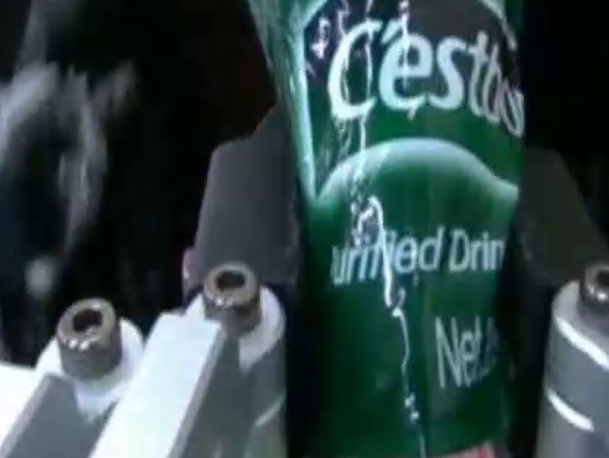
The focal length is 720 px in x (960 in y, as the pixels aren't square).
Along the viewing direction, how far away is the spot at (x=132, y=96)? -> 10.6 inches.
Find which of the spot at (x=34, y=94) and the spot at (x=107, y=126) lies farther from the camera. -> The spot at (x=107, y=126).
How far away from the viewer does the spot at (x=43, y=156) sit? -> 8.7 inches.
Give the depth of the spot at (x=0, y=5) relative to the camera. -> 23.1 inches.
